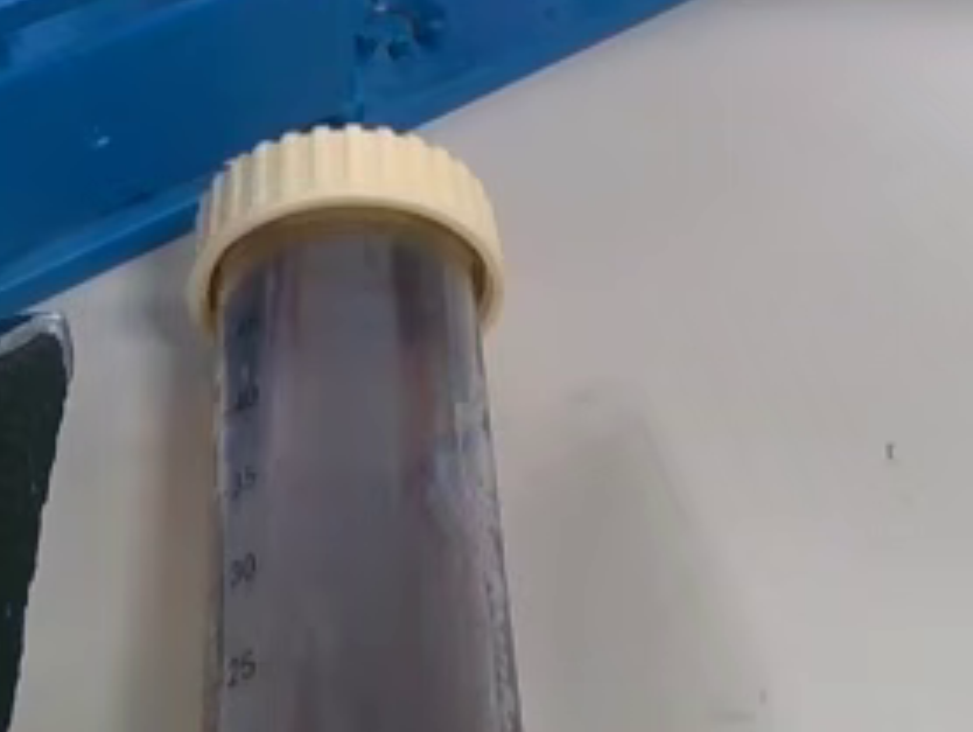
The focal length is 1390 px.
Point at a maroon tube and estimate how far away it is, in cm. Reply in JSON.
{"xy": [369, 618], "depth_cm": 11.8}
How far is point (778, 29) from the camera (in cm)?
21.2
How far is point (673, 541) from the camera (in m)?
0.152
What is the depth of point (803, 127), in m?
0.197
